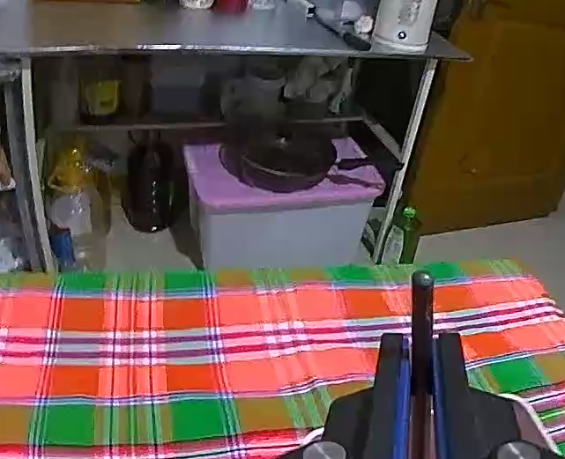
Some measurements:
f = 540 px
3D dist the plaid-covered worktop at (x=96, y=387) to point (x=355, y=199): 1.13 m
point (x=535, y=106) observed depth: 1.69 m
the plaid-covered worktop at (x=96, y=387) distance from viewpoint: 0.45 m
